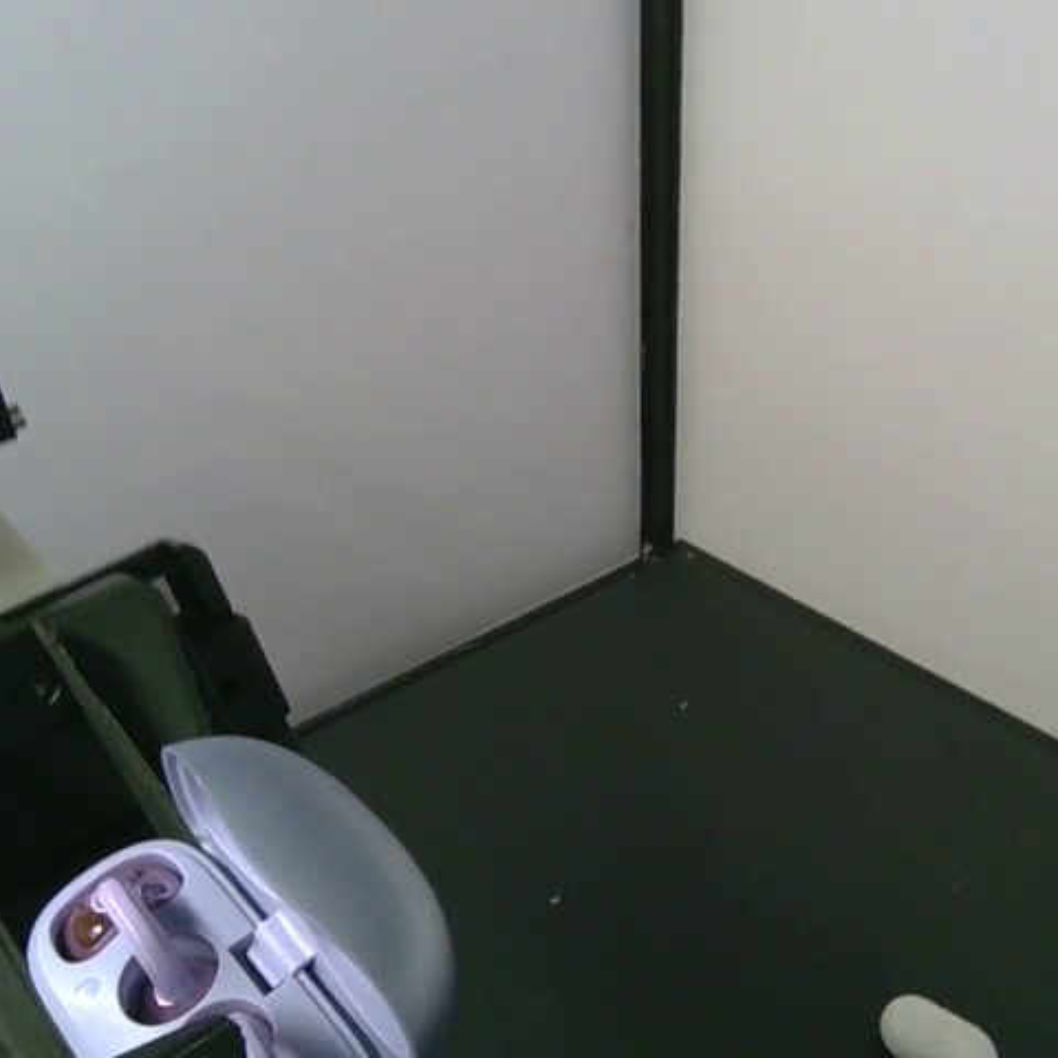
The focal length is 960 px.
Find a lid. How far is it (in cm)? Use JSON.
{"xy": [318, 860], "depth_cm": 13.7}
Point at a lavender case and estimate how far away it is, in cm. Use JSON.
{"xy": [272, 926], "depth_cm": 13.0}
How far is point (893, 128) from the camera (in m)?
0.737
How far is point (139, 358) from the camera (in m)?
0.672
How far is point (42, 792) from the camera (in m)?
0.172
